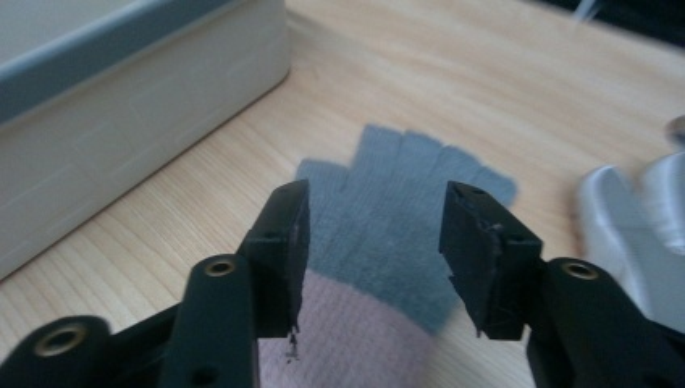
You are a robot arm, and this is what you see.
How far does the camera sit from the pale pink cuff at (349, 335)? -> Looks like 14.2 cm.
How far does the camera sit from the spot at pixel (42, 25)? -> Looks like 26.8 cm.
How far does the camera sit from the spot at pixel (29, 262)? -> Looks like 17.9 cm.
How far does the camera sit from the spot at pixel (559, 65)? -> Looks like 26.1 cm.
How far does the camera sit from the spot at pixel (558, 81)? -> Looks like 25.0 cm.
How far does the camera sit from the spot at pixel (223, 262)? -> Looks like 7.0 cm.
